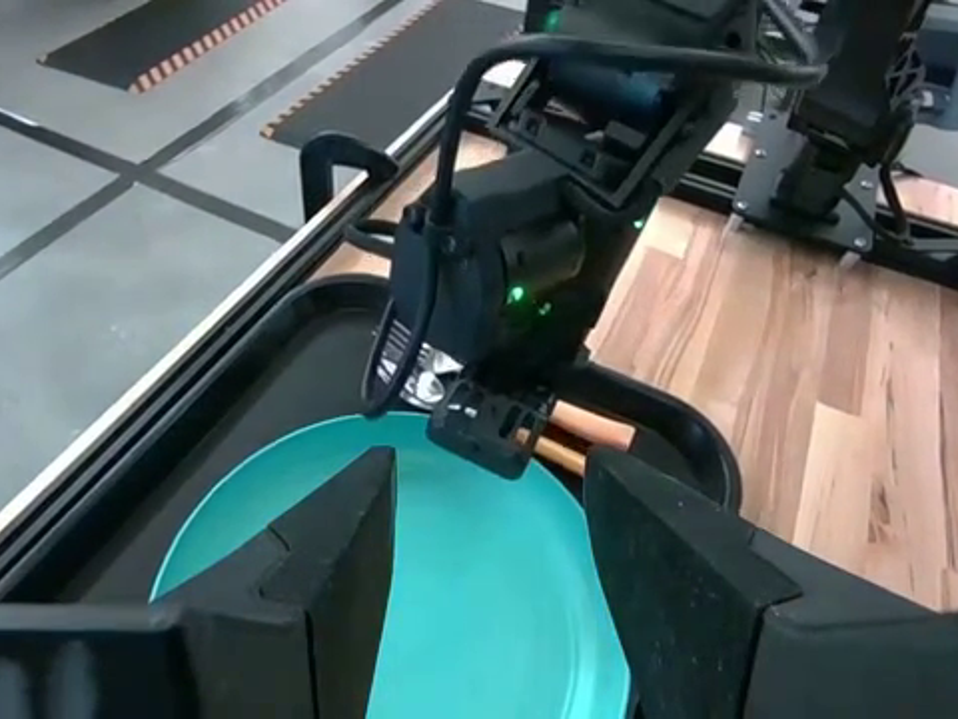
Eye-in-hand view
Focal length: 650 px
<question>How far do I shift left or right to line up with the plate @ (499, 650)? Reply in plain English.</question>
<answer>Measured sideways from the fingers, the position of the plate @ (499, 650) is 23 millimeters right.</answer>
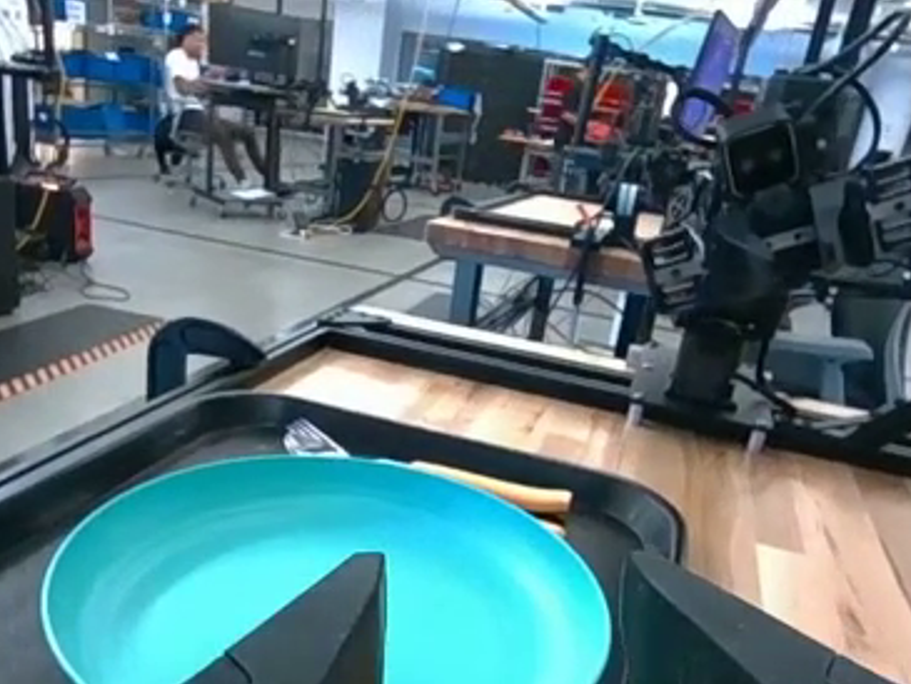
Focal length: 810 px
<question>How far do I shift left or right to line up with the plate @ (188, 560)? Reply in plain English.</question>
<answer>Measured sideways from the fingers, the position of the plate @ (188, 560) is 134 millimeters left.</answer>
